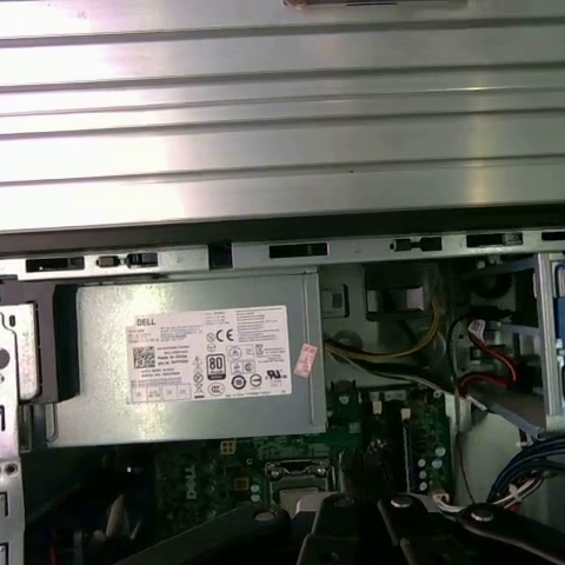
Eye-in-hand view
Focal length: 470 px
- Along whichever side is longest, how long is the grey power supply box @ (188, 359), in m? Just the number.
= 0.116
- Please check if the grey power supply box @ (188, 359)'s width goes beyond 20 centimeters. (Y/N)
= N
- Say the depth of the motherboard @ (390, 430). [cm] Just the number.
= 35.8
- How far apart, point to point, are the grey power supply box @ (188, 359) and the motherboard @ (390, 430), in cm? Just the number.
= 19.1
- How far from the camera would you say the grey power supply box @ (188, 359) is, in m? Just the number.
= 0.222
